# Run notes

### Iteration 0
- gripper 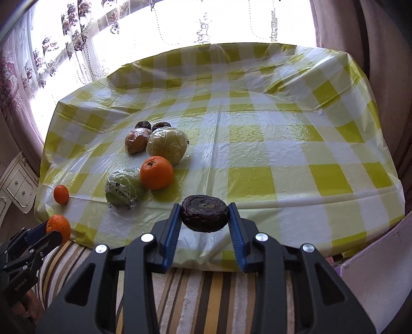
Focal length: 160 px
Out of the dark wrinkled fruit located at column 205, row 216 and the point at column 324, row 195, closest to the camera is the dark wrinkled fruit located at column 205, row 216.
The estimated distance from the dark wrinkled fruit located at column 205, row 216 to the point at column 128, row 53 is 73.5 cm.
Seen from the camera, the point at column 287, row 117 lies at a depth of 28.1 cm.
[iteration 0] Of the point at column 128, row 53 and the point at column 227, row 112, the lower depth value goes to the point at column 227, row 112.

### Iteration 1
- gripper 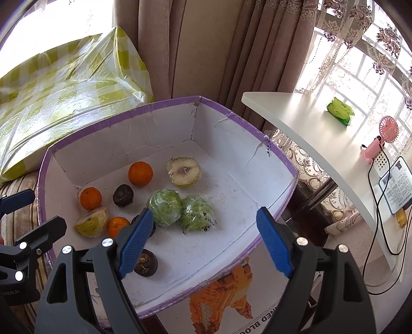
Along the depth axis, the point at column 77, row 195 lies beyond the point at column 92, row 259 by 17.4 cm.
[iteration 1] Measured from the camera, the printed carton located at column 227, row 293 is 17.9 cm away.
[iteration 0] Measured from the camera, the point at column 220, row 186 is 18.9 cm away.
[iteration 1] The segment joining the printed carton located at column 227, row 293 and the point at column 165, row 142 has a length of 30.5 cm.
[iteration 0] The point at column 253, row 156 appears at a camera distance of 21.7 cm.
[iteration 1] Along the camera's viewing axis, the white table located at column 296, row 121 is 30.4 cm out.
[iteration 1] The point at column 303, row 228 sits 83.0 cm from the camera.
